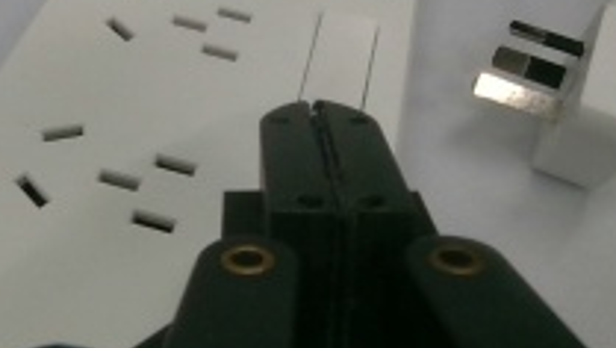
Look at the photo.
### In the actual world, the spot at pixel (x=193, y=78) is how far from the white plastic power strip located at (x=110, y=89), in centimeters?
Around 1.8cm.

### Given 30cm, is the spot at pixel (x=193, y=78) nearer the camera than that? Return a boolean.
True

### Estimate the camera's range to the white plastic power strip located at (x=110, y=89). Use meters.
Roughly 0.128m from the viewpoint.

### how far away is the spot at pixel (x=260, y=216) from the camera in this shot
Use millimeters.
About 88mm.

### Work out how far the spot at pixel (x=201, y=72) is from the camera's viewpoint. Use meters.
I'd estimate 0.135m.

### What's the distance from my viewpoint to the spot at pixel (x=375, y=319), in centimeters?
The camera is 8.3cm from the spot at pixel (x=375, y=319).

